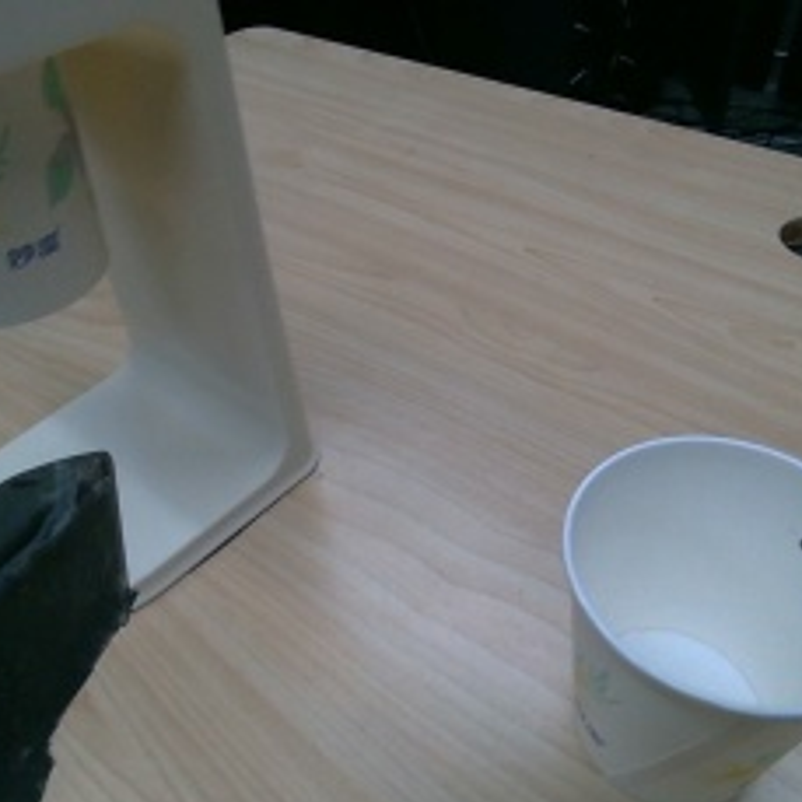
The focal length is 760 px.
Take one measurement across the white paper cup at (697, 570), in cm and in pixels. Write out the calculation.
Real size ≈ 8.5 cm
Opposite edges: (663, 440), (752, 782)
Apparent size = √((752 - 663)² + (782 - 440)²) = 353 px
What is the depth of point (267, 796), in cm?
21.4
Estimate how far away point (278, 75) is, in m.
0.61
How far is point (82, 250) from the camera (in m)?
0.21
